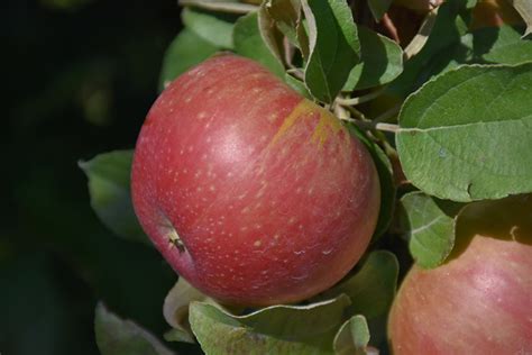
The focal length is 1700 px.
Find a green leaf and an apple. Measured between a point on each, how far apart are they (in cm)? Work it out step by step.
Green leaf: at (383, 181), depth ≈ 52.9 cm
Apple: at (253, 187), depth ≈ 49.6 cm
Gap in the image plane ≈ 4.0 cm
Depth gap = 52.9 - 49.6 = 3.3 cm
Total distance = sqrt(gap in the image plane^2 + depth gap^2) = sqrt(4.0^2 + 3.3^2) = 5.2 cm
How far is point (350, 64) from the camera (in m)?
0.516
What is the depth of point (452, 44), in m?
0.539
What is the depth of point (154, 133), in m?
0.518
